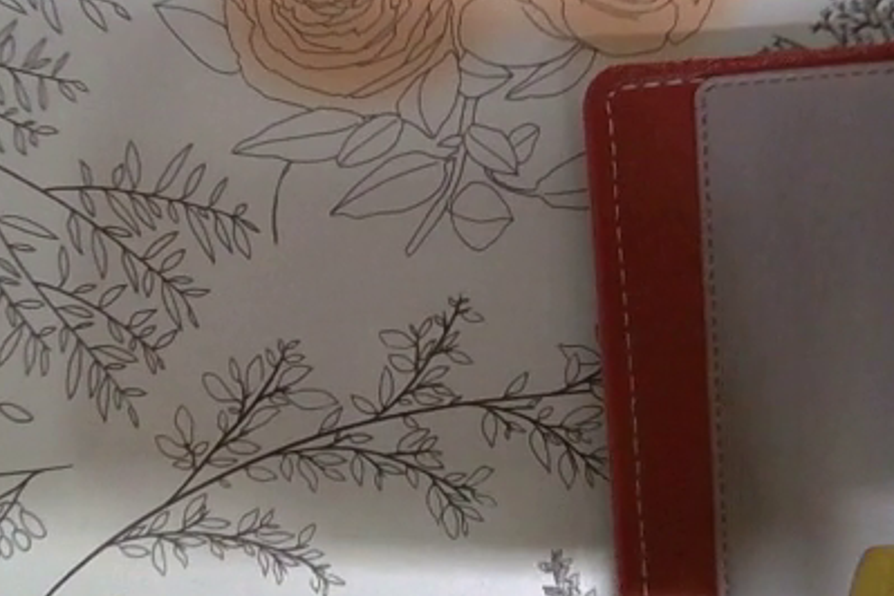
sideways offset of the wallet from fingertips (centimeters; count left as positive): -6.1
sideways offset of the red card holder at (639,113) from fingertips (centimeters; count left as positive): -3.0
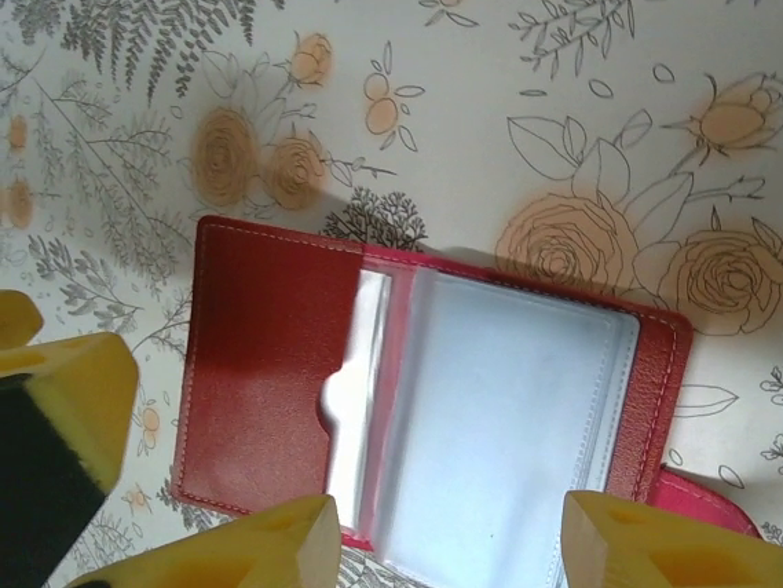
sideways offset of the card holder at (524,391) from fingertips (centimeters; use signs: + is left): -2.2
